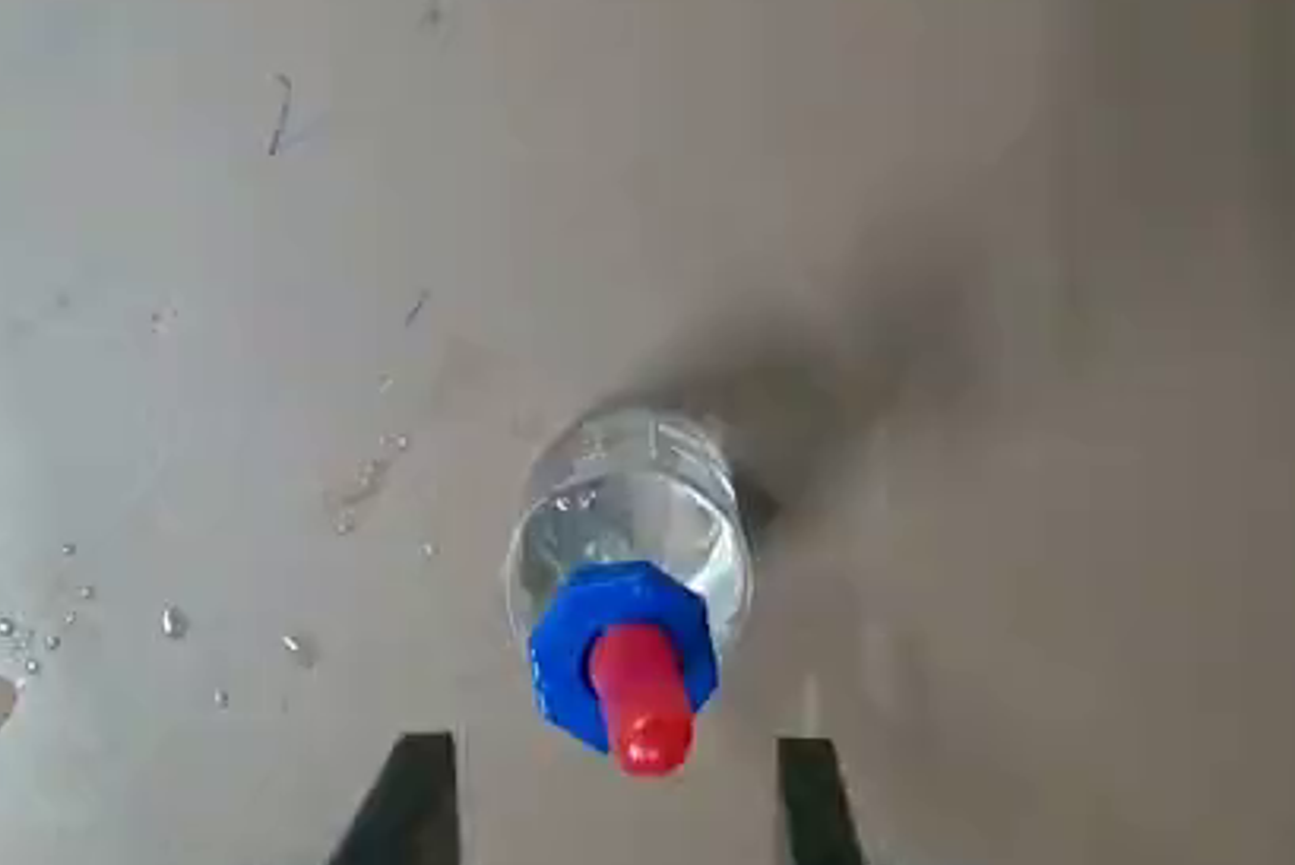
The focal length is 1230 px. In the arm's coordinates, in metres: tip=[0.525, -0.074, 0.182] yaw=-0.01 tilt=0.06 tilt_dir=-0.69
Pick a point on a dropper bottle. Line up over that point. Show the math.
Dropper bottle: at (628, 587)
Spot straight below the gripper: (623, 595)
Gap right in the picture ≈ 0.001 m
Gap up in the picture ≈ 0.001 m
Picture right, in the arm's axes = (cos(yaw), sin(yaw)) = (cos(-0.01), sin(-0.01)) = (1.000, -0.010)
Picture up, in the arm's axes = (-sin(yaw), cos(yaw)) = (0.010, 1.000)
Move = gap right × picture right + gap up × picture up = 0.001 × (1.000, -0.010) + 0.001 × (0.010, 1.000) = (0.001, 0.001) m
Target = tip + move = (0.525, -0.074) + (0.001, 0.001) = (0.526, -0.073) m
Distance to move = √(0.001² + 0.001²) = 0.001 m
Lined up to begin with (within 0.02 m)? 0.001 < 0.02, so yes
